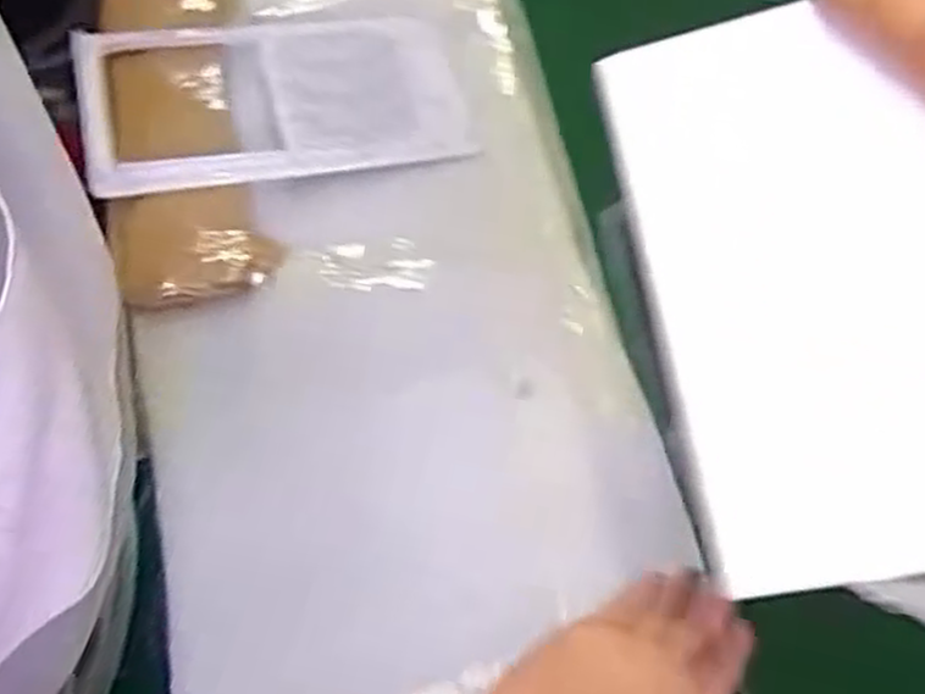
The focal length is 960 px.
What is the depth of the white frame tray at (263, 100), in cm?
94.6
